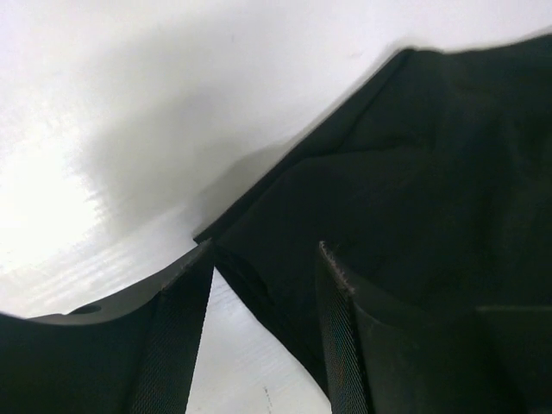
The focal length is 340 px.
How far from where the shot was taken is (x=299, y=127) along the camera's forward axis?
0.21 metres

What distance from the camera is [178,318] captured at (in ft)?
0.32

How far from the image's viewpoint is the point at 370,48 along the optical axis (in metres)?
0.21

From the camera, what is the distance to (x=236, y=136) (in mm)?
196

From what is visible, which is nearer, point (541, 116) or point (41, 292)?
point (41, 292)

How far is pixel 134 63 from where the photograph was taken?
171mm

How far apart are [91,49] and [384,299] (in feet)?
0.57

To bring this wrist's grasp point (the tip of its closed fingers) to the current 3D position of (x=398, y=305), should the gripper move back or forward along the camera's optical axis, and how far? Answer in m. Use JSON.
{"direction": "back", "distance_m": 0.067}

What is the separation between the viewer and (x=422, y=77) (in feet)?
0.72

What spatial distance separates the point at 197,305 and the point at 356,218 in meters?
0.14

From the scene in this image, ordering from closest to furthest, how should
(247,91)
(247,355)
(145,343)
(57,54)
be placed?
(145,343), (57,54), (247,91), (247,355)

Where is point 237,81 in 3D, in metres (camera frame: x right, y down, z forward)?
(-0.022, -0.072, 0.190)

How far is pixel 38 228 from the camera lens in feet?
0.56

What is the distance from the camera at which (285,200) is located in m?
0.21

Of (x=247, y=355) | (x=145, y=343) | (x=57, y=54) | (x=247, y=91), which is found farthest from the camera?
(x=247, y=355)

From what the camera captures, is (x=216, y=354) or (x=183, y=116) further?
(x=216, y=354)

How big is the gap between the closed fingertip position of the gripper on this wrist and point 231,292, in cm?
7.7

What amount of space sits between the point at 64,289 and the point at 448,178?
25.6 centimetres

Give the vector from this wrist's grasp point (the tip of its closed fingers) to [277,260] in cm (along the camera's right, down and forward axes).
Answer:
(0.7, 1.4, 6.2)

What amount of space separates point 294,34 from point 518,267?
0.26m

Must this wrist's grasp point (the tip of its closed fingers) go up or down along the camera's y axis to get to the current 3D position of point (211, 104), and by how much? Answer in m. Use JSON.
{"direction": "up", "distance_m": 0.075}

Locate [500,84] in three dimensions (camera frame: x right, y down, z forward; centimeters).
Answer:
(16.5, -9.3, 24.6)

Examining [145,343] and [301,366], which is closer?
[145,343]

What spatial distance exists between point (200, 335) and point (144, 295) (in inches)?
1.87

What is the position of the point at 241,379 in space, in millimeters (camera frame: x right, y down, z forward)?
(-24, 115, 229)

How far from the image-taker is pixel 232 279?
0.21m

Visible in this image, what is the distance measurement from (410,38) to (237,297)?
0.20 m
